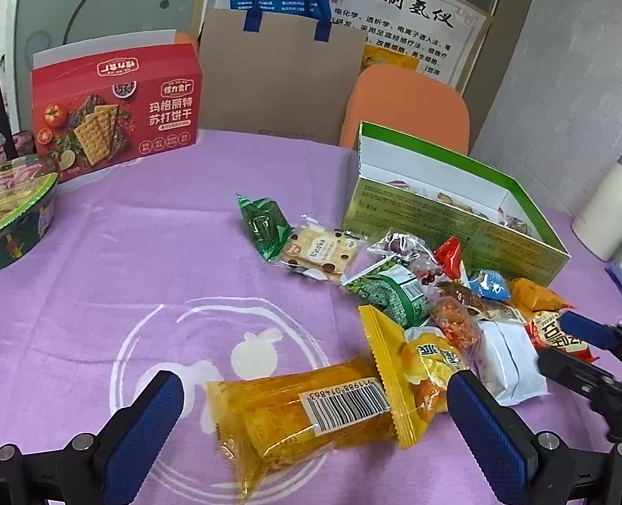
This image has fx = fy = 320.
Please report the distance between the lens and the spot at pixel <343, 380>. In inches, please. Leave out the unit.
6.5

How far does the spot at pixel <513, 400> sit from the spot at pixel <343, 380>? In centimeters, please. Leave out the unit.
15.4

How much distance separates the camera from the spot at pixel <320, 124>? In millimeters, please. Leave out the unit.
848

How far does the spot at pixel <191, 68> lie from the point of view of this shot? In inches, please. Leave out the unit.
14.4

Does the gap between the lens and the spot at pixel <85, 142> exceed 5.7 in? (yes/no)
yes

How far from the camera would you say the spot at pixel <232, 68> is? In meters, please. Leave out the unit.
0.710

